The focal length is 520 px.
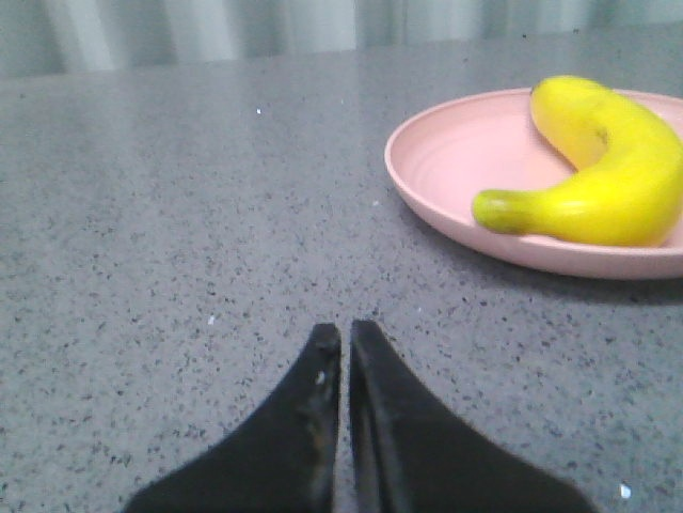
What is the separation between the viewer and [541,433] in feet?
0.534

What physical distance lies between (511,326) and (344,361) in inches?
2.65

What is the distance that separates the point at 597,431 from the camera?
6.39 inches

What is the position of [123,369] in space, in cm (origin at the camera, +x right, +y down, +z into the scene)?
(-8.1, 4.9, 19.5)

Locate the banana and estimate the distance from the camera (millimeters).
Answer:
(608,172), 215 millimeters

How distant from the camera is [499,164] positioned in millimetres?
322

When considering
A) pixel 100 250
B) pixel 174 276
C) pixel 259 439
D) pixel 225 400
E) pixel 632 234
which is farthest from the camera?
pixel 100 250

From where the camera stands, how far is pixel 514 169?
316 mm

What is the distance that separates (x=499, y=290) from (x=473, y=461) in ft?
0.558

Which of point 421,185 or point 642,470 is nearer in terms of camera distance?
point 642,470

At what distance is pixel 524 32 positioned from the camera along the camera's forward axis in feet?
2.135

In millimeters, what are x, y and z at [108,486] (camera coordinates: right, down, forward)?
(-68, 73, 155)

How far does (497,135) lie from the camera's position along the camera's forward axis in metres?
0.345

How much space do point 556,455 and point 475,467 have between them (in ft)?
0.375

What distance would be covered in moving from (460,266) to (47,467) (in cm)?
17.3

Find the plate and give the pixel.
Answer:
(448, 182)

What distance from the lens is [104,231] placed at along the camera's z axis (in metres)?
0.286

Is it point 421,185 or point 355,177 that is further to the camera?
point 355,177

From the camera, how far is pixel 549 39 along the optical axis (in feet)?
2.060
